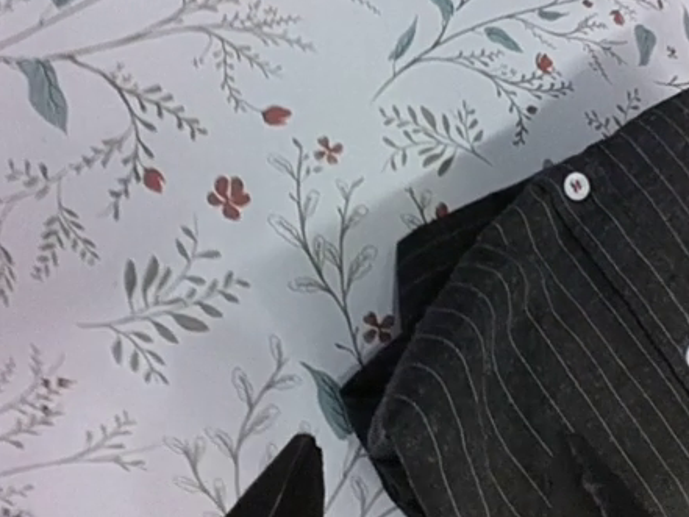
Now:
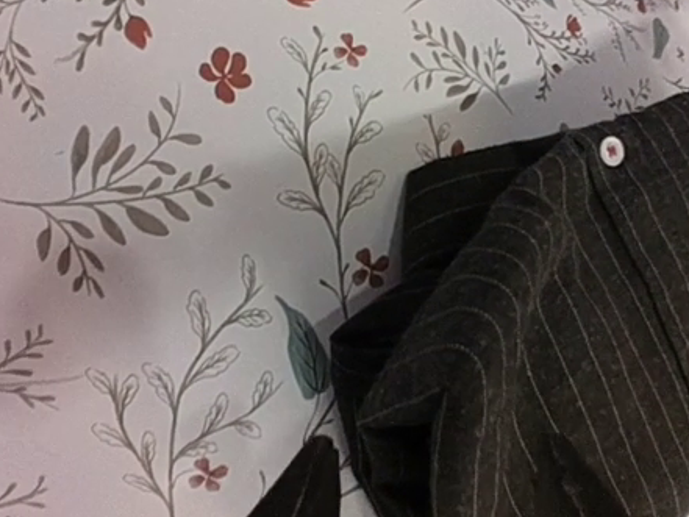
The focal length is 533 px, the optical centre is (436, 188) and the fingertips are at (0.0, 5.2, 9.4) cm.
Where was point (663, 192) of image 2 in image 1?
[634, 213]
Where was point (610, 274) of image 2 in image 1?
[588, 299]
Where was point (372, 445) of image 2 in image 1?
[389, 472]
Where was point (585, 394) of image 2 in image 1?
[568, 412]
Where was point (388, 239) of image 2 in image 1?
[390, 301]
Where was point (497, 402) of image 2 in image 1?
[451, 433]
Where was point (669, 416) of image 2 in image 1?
[666, 419]
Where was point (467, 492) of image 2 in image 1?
[445, 506]
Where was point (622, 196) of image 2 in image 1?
[592, 225]
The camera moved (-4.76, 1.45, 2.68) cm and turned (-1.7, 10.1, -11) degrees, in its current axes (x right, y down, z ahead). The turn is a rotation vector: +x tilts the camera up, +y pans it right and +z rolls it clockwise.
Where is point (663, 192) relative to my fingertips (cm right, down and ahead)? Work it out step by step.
In image 1: (634, 213)
Lens distortion: large, but it mostly cancels out here
Corrected for the turn = (634, 213) rotated by (1.7, -10.1, 11) degrees = (527, 223)
Parallax in x = 527 − 663 = -136 px
Pixels from centre = 527 − 436 = 91 px
Depth = (focal length × move right − pixels from centre × move ahead) / parallax = (533 × (-4.76) − 91 × 2.68) / (-136) = (-2537.08 − 243.88) / (-136) = -2780.96 / (-136) = 20.4 cm
Right of the camera ≈ 9.2 cm
Down from the camera ≈ 0.2 cm
From the fingertips = (right, down, depth) − fingertips = (9.2, 0.2, 20.4) − (0.0, 5.2, 9.4) = (9.2, -5.0, 11.0) cm
Would closing now pinch that exact spot? no
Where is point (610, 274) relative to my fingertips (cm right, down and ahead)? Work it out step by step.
In image 1: (588, 299)
Lens distortion: small
Corrected for the turn = (588, 299) rotated by (1.7, -10.1, 11) degrees = (469, 297)
Parallax in x = 469 − 610 = -141 px
Pixels from centre = 469 − 436 = 33 px
Depth = (focal length × move right − pixels from centre × move ahead) / parallax = (533 × (-4.76) − 33 × 2.68) / (-141) = (-2537.08 − 88.44) / (-141) = -2625.52 / (-141) = 18.6 cm
Right of the camera ≈ 6.4 cm
Down from the camera ≈ 3.1 cm
From the fingertips = (right, down, depth) − fingertips = (6.4, 3.1, 18.6) − (0.0, 5.2, 9.4) = (6.4, -2.1, 9.2) cm
Would closing now pinch that exact spot? no
